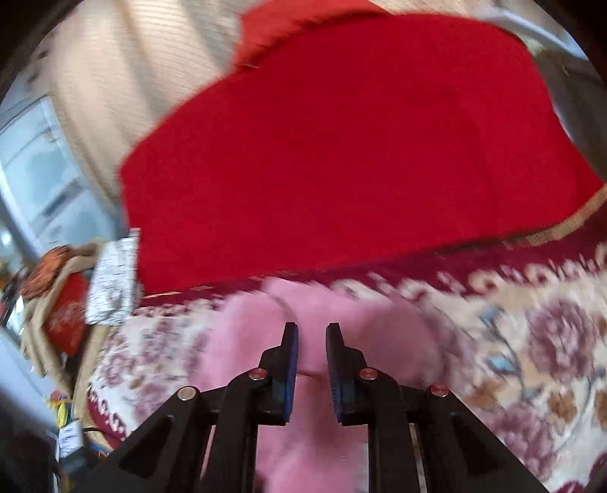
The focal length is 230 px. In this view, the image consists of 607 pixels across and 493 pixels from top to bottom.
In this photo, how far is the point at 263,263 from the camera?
0.486 m

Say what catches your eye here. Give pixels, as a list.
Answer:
- garment (314, 435)

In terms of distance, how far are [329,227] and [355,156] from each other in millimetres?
143

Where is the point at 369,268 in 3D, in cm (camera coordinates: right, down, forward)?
(10.6, 0.4, 39.2)

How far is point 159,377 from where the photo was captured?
36.2 centimetres

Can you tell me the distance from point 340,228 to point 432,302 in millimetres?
207

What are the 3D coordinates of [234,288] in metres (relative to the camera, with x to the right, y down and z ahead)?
(-0.157, 0.048, 0.483)

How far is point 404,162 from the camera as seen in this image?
0.350 metres

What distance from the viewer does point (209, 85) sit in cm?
44.6

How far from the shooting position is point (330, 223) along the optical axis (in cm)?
42.1

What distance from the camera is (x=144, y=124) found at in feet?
2.145

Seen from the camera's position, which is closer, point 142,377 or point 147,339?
point 142,377

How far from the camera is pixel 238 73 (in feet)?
1.344

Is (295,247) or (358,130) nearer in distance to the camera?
(358,130)

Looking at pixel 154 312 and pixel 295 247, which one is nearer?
pixel 295 247

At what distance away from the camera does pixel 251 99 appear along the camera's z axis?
415 millimetres

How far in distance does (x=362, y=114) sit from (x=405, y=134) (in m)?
0.087

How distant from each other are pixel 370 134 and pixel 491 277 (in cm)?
31.8
